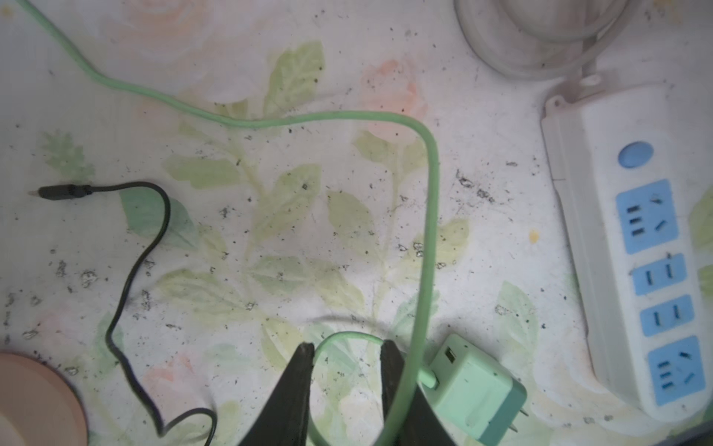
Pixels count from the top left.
1. If x runs from the photo's left edge rightward, is the white power strip's x minus the mint-green plug's x negative?
No
2. If a caption for this image read 'the white power strip is on the right, the mint-green plug is on the left', would the caption contain an error?
No
